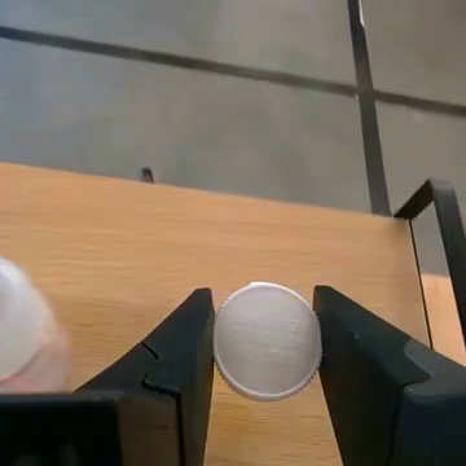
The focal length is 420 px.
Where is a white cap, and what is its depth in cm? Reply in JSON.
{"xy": [266, 339], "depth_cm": 9.4}
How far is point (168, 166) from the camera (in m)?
1.35
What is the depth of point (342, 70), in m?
1.79
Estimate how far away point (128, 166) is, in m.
1.31
